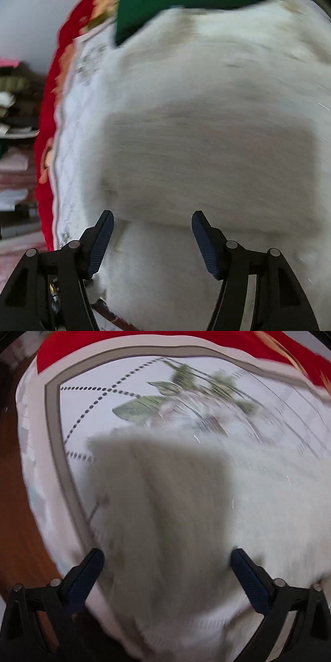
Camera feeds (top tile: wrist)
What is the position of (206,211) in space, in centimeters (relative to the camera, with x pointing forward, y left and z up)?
(13.0, -3.6, -3.9)

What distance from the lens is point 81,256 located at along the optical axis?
0.200ft

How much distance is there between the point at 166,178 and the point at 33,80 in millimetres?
1974

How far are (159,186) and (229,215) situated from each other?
73 mm

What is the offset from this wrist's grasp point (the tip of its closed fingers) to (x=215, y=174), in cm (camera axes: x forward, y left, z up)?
(0.2, -5.2, 3.5)

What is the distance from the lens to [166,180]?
0.502ft

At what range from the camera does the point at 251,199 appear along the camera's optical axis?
0.368 feet

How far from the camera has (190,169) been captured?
14.1 centimetres

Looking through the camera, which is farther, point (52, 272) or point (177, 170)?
point (177, 170)

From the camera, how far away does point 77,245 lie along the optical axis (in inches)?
2.62

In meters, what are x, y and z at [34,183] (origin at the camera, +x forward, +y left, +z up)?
(1.218, 1.351, -0.170)

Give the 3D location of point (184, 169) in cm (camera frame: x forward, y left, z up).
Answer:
(14.4, -1.7, -0.4)

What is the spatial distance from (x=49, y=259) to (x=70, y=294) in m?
0.029

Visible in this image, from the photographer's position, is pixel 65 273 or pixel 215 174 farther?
pixel 215 174

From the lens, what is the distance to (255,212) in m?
0.110

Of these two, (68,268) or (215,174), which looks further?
(215,174)

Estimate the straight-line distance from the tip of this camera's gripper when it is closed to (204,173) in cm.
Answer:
5.7

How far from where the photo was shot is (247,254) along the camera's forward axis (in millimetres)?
62

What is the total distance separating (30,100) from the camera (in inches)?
47.07

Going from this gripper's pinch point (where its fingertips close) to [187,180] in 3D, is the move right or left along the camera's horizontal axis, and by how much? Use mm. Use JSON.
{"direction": "right", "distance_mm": 30}

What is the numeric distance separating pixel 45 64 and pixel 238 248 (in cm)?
185.5

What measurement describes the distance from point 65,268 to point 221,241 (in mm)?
80

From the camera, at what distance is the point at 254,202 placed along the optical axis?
0.111 metres
